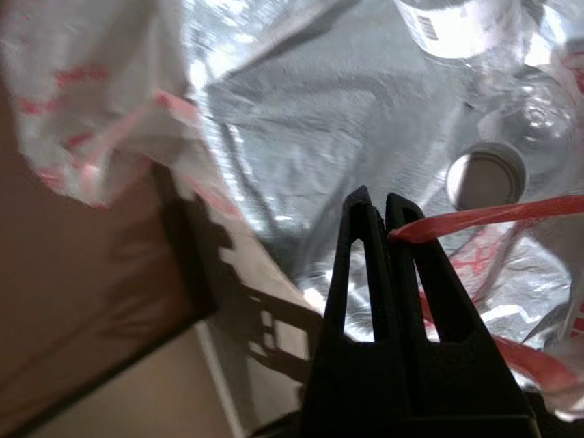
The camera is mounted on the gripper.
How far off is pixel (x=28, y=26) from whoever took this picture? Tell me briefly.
Pixel (x=28, y=26) sits about 526 mm away.
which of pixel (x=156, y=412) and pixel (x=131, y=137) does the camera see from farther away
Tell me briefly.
That's pixel (x=156, y=412).
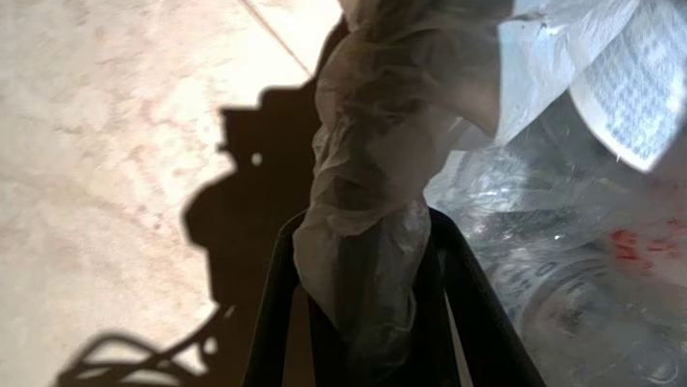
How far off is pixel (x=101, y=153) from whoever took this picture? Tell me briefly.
Pixel (x=101, y=153) sits about 385 mm away.
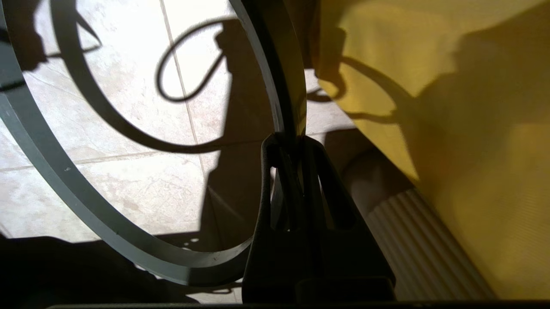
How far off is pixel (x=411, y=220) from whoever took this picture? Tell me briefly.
Pixel (x=411, y=220) sits about 303 mm away.
